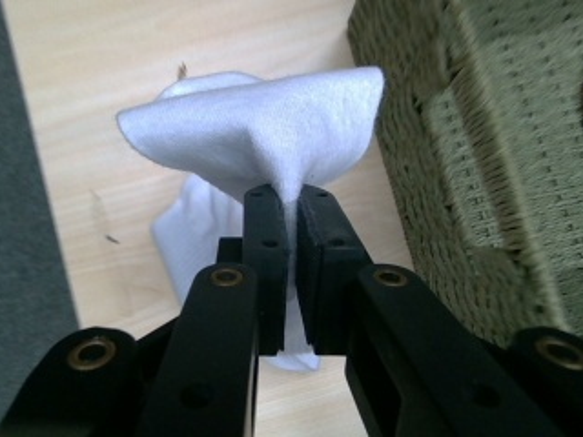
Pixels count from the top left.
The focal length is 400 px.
(1) Next, the distance between the pale blue sock at x=265, y=128 and point x=478, y=30.
Solution: approximately 25.2 cm
(2) I want to know how far the green woven basket at x=492, y=155 is from point x=203, y=46.
Solution: approximately 20.7 cm
(3) camera to the pale blue sock at x=265, y=128 distance pls
Solution: approximately 11.5 cm
